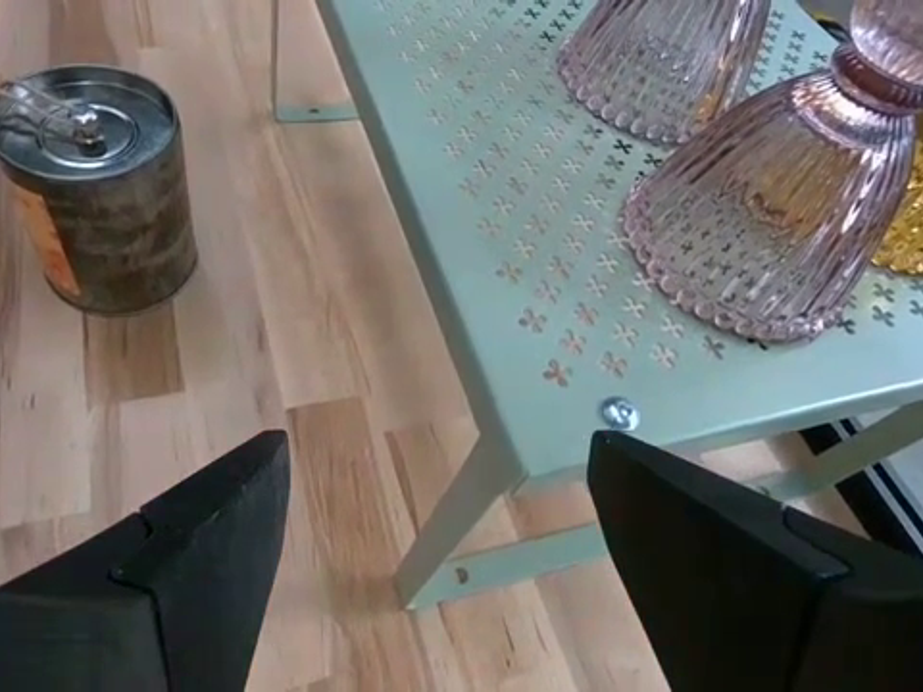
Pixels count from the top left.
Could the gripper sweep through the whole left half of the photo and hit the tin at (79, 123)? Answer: yes
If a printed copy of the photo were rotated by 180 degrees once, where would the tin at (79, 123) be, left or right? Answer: right
